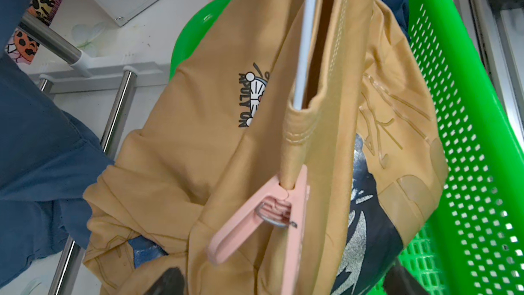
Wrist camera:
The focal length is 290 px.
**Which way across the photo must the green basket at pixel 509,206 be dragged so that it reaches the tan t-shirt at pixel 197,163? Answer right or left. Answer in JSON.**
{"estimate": "left"}

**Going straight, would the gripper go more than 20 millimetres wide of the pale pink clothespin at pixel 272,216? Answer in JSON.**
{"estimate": false}

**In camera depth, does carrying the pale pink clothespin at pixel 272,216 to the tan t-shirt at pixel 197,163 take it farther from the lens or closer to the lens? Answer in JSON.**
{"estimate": "farther"}

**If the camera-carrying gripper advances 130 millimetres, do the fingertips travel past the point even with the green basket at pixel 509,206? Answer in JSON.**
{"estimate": true}

